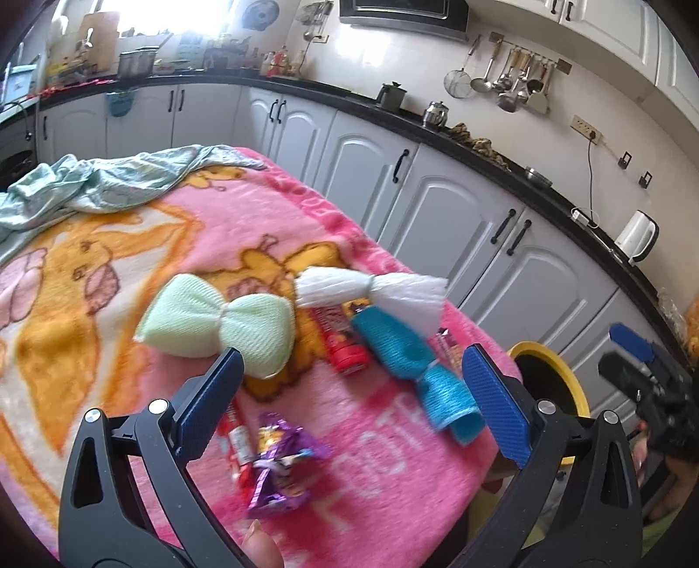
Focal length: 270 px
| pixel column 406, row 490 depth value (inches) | 6 |
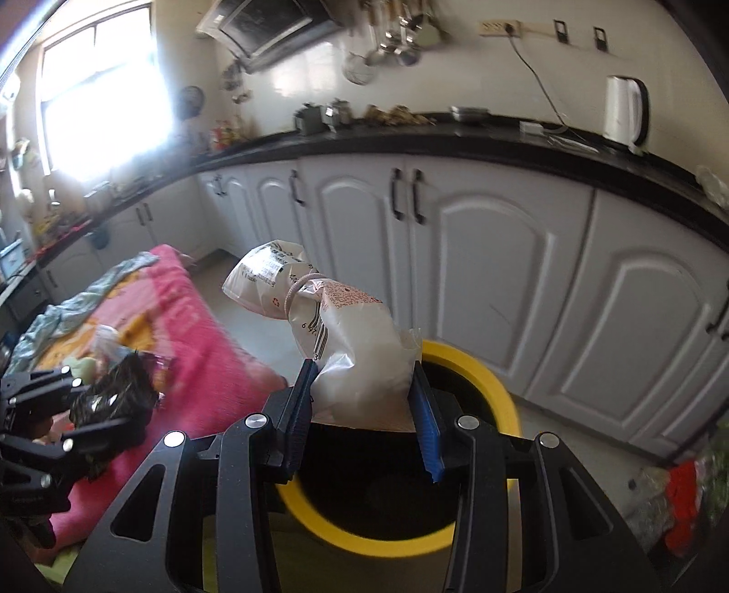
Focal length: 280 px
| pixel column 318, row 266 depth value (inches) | 41 |
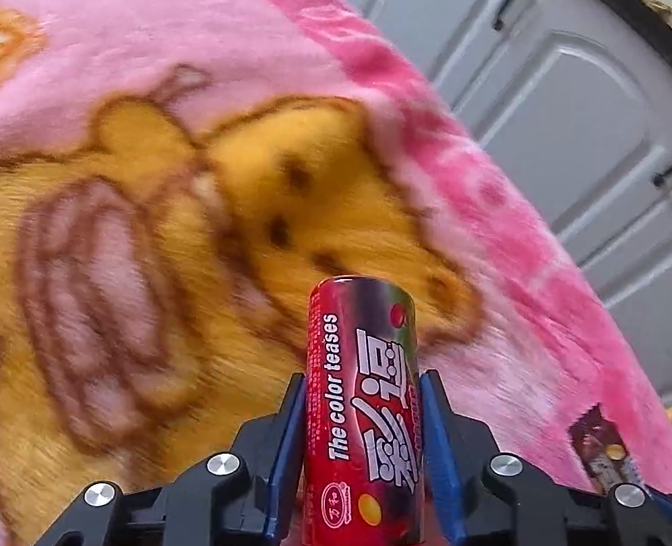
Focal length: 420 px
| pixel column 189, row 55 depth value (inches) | 8 |
